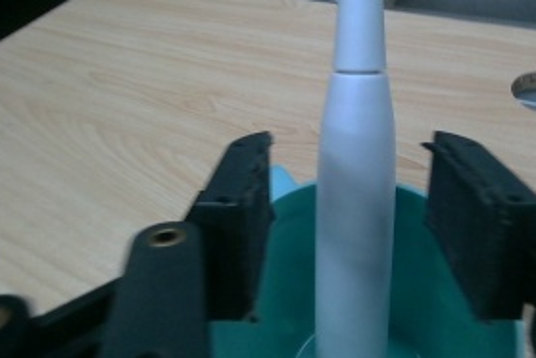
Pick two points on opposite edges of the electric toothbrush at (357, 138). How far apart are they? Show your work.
True size ≈ 2.0 cm
Endpoints: (321, 137), (394, 140)
Apparent size = √((394 − 321)² + (140 − 137)²) = 73 px
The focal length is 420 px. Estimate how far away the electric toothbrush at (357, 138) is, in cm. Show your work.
Distance = focal length × true size ÷ apparent size = 420 × 2.0 ÷ 73 = 11.5 cm
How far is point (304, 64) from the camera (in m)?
0.370
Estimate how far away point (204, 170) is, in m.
0.291
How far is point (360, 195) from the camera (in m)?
0.108
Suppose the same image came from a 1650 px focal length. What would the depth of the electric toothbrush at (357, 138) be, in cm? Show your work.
Distance = focal length × true size ÷ apparent size = 1650 × 2.0 ÷ 73 = 45.2 cm
